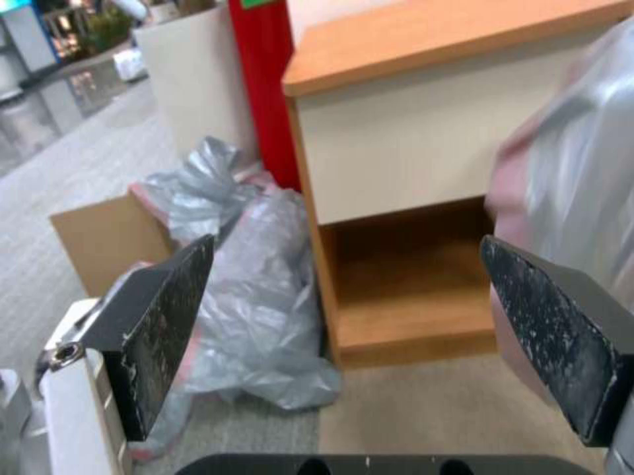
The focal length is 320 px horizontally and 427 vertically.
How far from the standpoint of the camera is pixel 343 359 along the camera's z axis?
2.045 feet

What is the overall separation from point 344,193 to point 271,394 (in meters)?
0.30

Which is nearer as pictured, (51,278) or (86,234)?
(86,234)

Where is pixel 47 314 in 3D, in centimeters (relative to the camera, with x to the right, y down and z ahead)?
(-83.8, 17.6, 98.1)

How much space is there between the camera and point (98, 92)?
3357mm

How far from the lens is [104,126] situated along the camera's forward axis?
7.789ft

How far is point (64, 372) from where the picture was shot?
0.215ft

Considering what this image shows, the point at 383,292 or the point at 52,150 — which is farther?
the point at 52,150

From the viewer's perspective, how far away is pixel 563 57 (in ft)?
1.19

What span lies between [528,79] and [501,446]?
412 mm

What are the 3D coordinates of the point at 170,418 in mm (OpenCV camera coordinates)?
(-274, 251, 591)

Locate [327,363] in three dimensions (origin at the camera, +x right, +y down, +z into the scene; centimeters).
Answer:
(1.6, 16.8, 57.5)

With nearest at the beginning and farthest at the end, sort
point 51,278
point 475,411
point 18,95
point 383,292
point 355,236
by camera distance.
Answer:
point 475,411
point 383,292
point 355,236
point 51,278
point 18,95

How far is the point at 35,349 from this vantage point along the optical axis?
886mm

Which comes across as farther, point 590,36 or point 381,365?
point 381,365

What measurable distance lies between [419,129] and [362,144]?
0.07 m

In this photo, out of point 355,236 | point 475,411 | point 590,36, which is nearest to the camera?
point 590,36

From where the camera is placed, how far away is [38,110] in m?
3.31

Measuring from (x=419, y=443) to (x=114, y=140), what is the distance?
2.26 metres

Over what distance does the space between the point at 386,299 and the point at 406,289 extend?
1.80 inches

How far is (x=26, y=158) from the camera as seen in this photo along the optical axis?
7.256 ft

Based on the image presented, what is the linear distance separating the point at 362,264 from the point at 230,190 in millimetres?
380

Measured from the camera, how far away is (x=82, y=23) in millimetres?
4597
